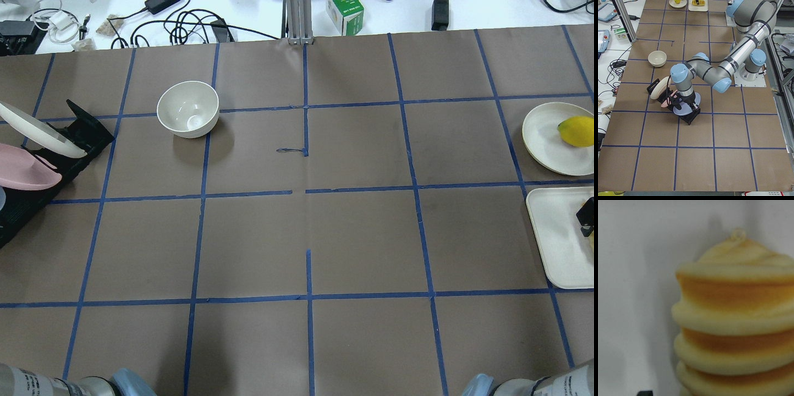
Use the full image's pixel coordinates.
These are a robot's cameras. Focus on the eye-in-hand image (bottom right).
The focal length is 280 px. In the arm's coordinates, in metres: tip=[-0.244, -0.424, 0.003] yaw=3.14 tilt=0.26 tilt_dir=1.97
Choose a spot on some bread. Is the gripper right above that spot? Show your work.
Bread: pixel (744, 341)
Going straight down, the gripper lands at: (735, 383)
Error right in the picture ~ -0.004 m
Error up in the picture ~ 0.054 m
Picture right, in the arm's axes = (cos(yaw), sin(yaw)) = (cos(3.14), sin(3.14)) = (-1.000, 0.002)
Picture up, in the arm's axes = (-sin(yaw), cos(yaw)) = (-0.002, -1.000)
Move = error right * picture right + error up * picture up = -0.004 * (-1.000, 0.002) + 0.054 * (-0.002, -1.000) = (0.004, -0.054) m
Target = tip + move = (-0.244, -0.424) + (0.004, -0.054) = (-0.240, -0.478) m
Distance to move = sqrt(0.004**2 + (-0.054)**2) = 0.054 m
Lined up (within 0.02 m)? 0.054 >= 0.02, so no
